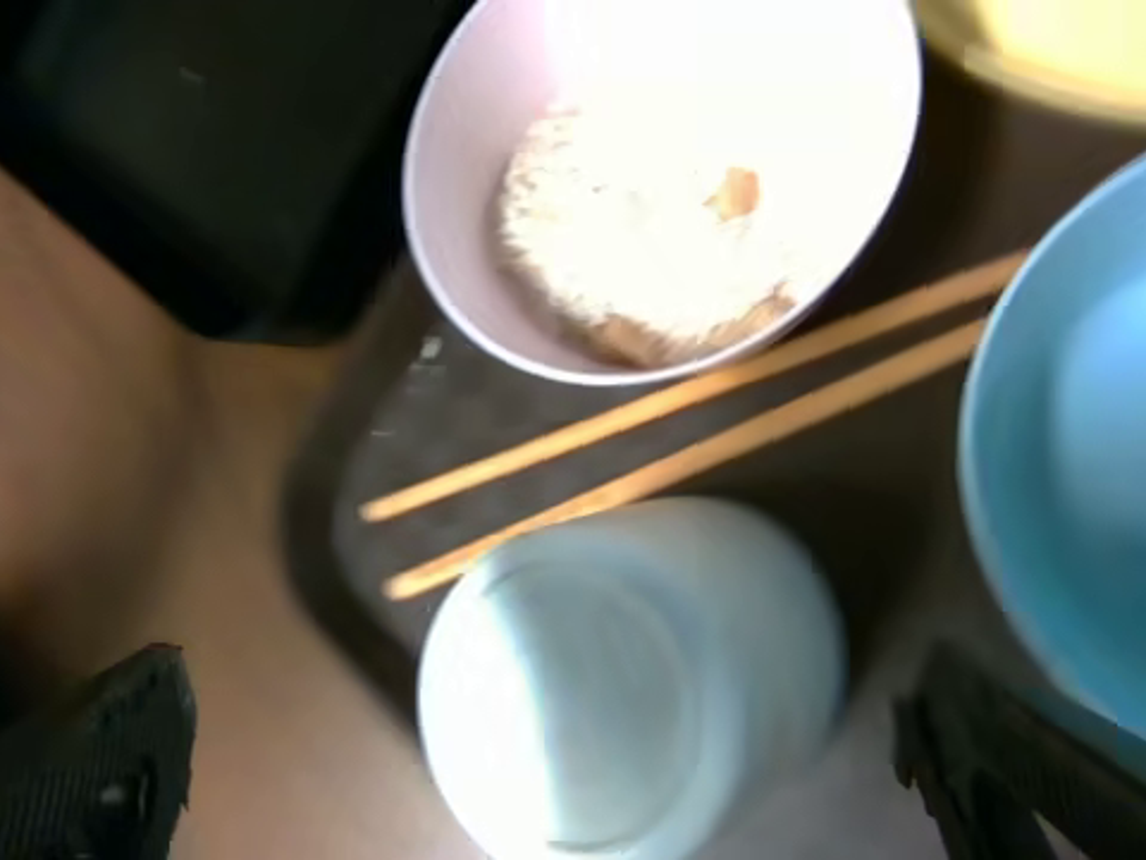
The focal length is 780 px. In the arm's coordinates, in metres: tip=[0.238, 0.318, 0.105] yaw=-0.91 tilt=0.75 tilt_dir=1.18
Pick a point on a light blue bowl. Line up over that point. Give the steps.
Light blue bowl: at (1135, 402)
Going straight down, the gripper lands at: (602, 689)
Offset right in the image ≈ 0.091 m
Offset up in the image ≈ 0.055 m
Image right, in the arm's axes = (cos(yaw), sin(yaw)) = (cos(-0.91), sin(-0.91)) = (0.614, -0.790)
Image up, in the arm's axes = (-sin(yaw), cos(yaw)) = (0.790, 0.614)
Move = offset right · image right + offset up · image up = 0.091 · (0.614, -0.790) + 0.055 · (0.790, 0.614) = (0.099, -0.038) m
New position = tip + move = (0.238, 0.318) + (0.099, -0.038) = (0.337, 0.280) m
Distance to move = √(0.099² + (-0.038)²) = 0.106 m
Already lined up (within 0.02 m)? 0.106 ≥ 0.02, so no
